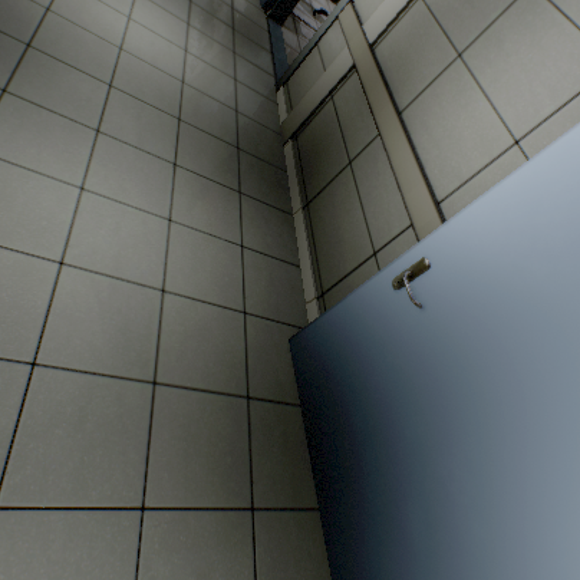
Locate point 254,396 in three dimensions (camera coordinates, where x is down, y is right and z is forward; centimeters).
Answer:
(54, -18, 249)

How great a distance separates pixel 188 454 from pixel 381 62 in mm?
2795

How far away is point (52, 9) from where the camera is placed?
9.96ft

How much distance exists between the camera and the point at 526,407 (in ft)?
5.37

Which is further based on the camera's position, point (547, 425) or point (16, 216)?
point (16, 216)

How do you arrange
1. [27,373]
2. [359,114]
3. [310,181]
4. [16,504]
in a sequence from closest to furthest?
[16,504], [27,373], [359,114], [310,181]

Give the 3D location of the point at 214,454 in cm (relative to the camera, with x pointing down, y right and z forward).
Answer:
(72, -33, 221)

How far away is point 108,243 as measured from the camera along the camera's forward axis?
2403 mm

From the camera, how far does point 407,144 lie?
103 inches

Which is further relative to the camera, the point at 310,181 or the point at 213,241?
the point at 310,181

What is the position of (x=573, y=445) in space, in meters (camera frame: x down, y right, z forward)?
(0.49, 0.91, 1.50)

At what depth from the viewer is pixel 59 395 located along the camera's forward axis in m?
1.93

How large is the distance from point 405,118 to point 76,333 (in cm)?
220

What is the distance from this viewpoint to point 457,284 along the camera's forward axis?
6.33 feet

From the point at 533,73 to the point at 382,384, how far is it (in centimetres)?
166

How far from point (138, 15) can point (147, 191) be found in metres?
1.99

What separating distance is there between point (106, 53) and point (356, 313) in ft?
8.43

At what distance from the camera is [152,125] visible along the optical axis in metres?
3.07

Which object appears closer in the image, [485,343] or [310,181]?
[485,343]

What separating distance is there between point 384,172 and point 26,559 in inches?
96.2

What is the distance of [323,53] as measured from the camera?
3896 mm

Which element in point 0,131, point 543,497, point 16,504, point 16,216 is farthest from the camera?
point 0,131

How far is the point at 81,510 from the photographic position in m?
1.80
